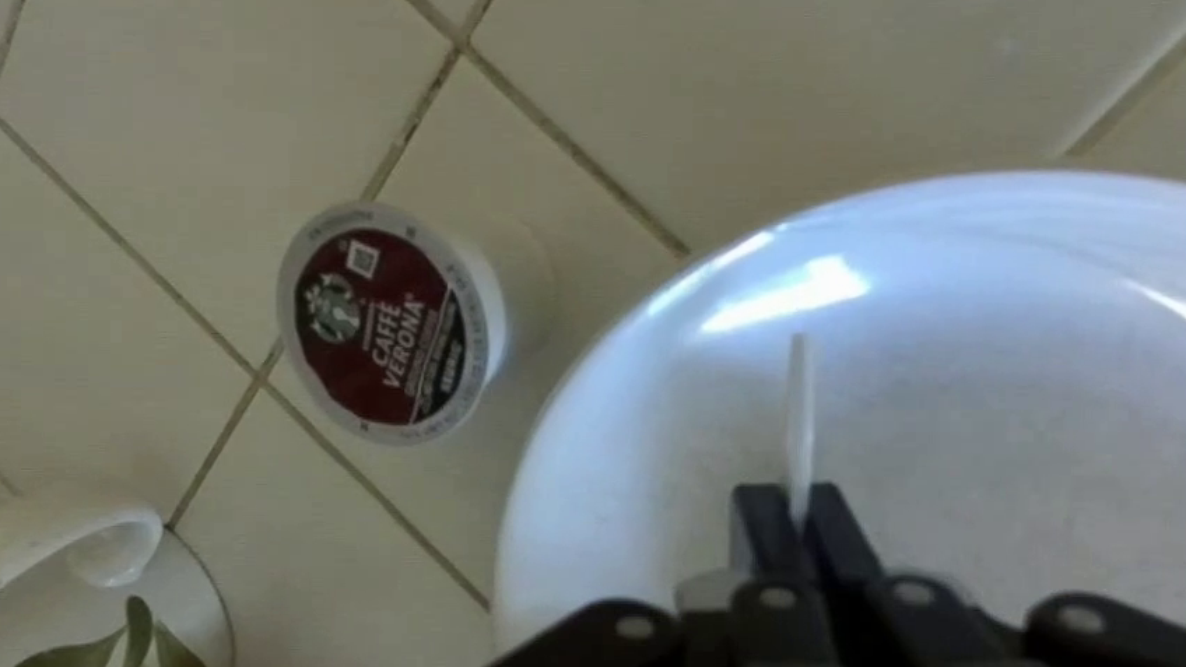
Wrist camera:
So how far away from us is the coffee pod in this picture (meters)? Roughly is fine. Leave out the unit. 0.20
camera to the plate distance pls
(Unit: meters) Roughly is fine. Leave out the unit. 0.19
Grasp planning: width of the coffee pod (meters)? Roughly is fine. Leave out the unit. 0.06
